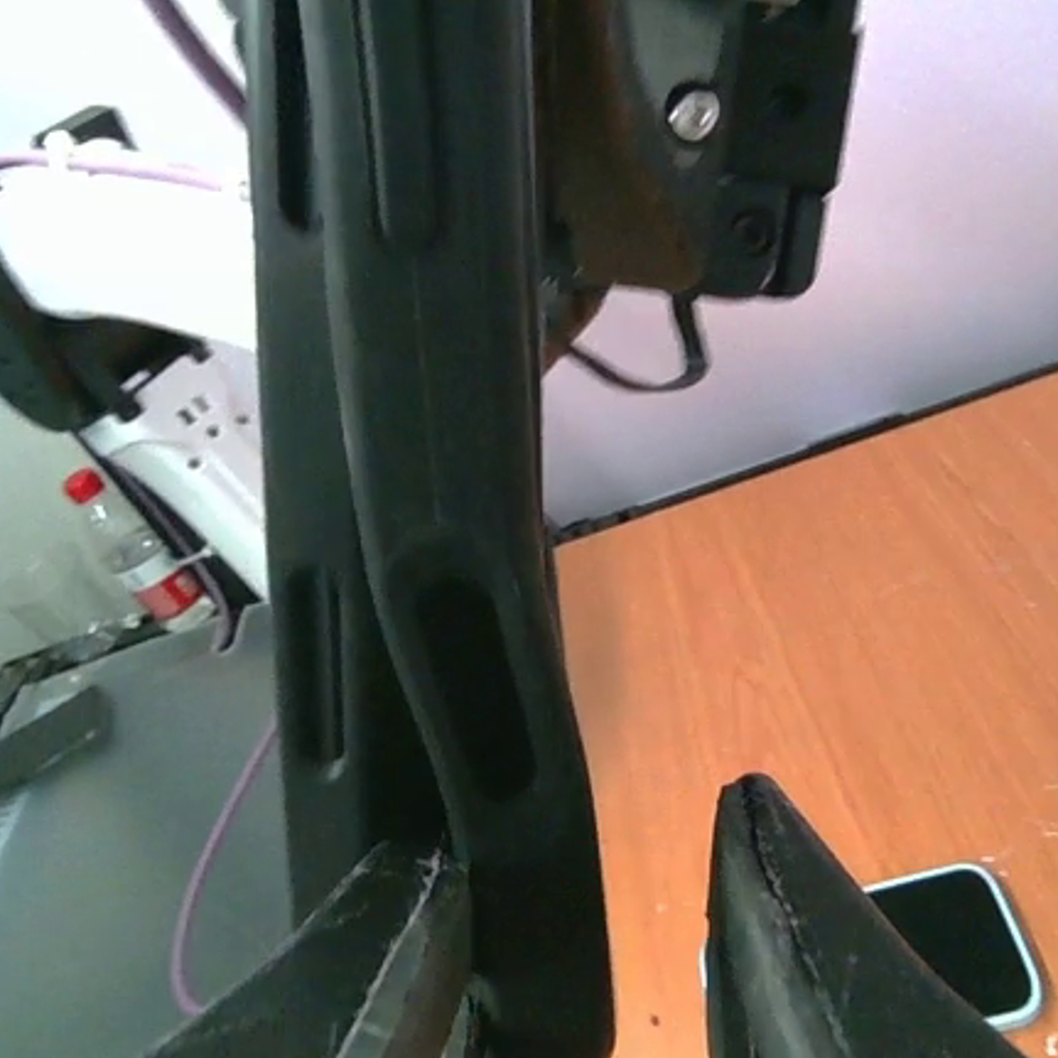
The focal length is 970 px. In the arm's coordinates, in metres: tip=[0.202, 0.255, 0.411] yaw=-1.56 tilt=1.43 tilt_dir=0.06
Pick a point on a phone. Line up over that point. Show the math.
Phone: pixel (951, 914)
Spot straight below the gripper: (613, 808)
Gap right in the picture ≈ 0.041 m
Gap up in the picture ≈ 0.195 m, ignoring height (the point only appears below the landing spot because of the viewpoint)
Picture right, in the arm's axes = (cos(yaw), sin(yaw)) = (cos(-1.56), sin(-1.56)) = (0.011, -1.000)
Picture up, in the arm's axes = (-sin(yaw), cos(yaw)) = (1.000, 0.011)
Move = gap right × picture right + gap up × picture up = 0.041 × (0.011, -1.000) + 0.195 × (1.000, 0.011) = (0.195, -0.039) m
Target = tip + move = (0.202, 0.255) + (0.195, -0.039) = (0.397, 0.216) m
Length of the move = √(0.195² + (-0.039)²) = 0.199 m
Lined up to begin with (within 0.02 m)? 0.199 ≥ 0.02, so no
